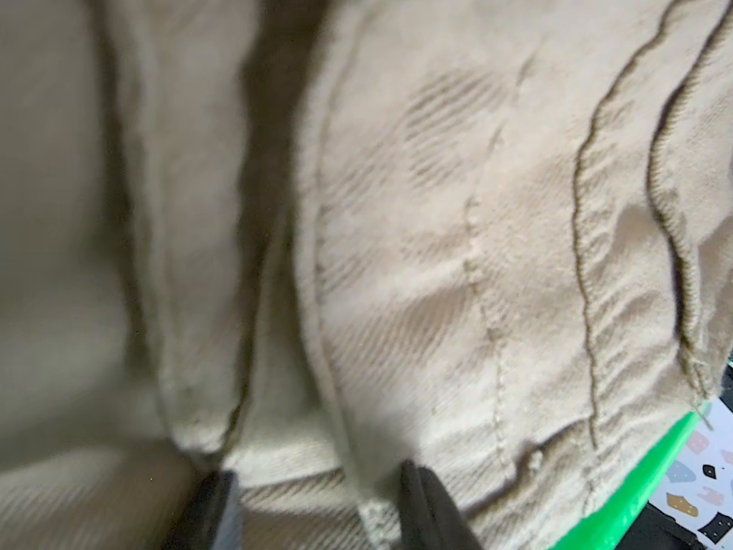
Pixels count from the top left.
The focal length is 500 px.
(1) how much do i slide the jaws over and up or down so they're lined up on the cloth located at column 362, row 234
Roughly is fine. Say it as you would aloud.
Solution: right: six millimetres; up: fifty millimetres
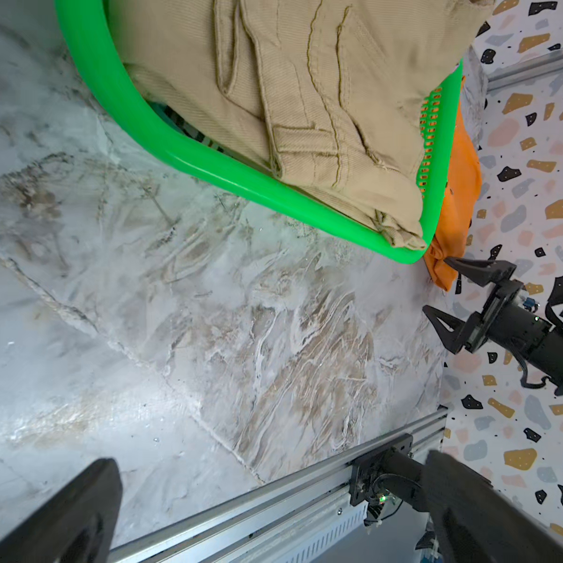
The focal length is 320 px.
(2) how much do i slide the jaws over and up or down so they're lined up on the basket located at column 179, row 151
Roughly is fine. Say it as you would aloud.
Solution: left: forty-five millimetres; up: seventy-four millimetres
